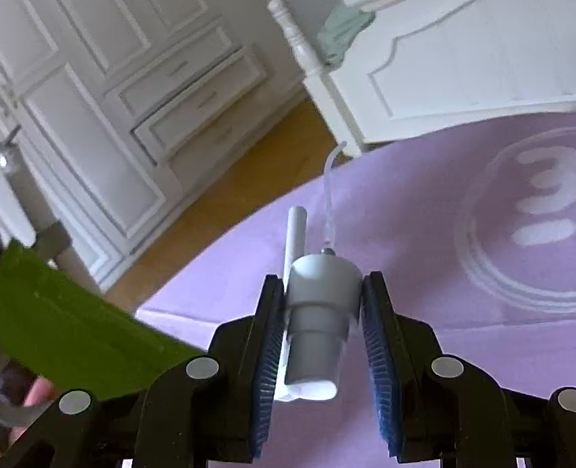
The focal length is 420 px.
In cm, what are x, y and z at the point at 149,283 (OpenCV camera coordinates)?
(-62.7, 23.2, 182.3)

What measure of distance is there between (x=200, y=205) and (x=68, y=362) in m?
2.042

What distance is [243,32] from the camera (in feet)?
7.687

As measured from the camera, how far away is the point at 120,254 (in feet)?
6.744

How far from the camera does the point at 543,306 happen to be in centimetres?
18.7

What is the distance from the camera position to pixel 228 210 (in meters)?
1.945

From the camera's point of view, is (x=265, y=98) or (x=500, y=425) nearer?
(x=500, y=425)

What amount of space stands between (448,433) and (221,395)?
4.6 centimetres

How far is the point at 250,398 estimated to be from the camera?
3.20 inches

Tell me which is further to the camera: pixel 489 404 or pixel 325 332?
pixel 325 332

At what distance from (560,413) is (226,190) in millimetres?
2129

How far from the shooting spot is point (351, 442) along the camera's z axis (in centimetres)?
19.5

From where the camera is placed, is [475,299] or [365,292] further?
[475,299]

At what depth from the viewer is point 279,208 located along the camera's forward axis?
0.405 meters

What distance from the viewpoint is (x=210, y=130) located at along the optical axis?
7.510ft

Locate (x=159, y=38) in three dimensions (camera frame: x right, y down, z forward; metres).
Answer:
(-0.718, -1.041, 2.032)

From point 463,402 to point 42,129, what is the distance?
2.118 meters
